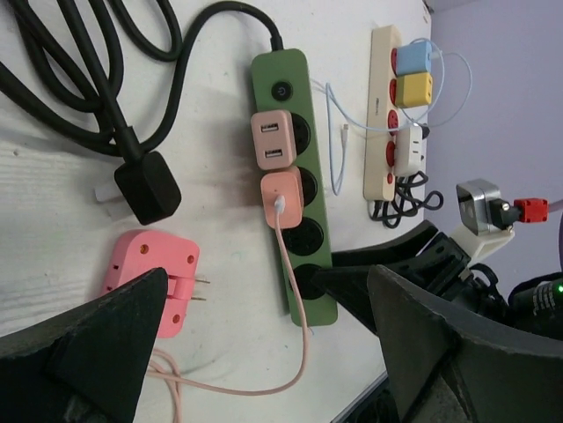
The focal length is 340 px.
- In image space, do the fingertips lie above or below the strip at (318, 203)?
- In the photo, the fingertips are below the strip at (318, 203).
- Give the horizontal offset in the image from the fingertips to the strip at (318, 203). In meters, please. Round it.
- The side offset from the fingertips to the strip at (318, 203) works out to 0.04 m right.
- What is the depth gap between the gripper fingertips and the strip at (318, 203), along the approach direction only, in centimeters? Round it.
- The approach-axis offset between the TCP and the strip at (318, 203) is 13 cm.
